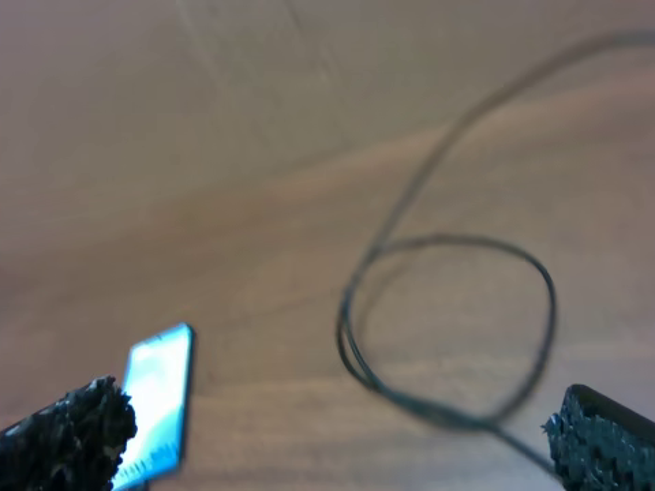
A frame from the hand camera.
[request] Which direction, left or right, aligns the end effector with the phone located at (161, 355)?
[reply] Should be left.
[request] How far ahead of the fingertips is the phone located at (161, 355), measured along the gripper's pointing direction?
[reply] 0.303 meters.
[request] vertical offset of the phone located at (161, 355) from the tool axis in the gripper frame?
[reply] It's 0.230 meters down in the gripper's frame.
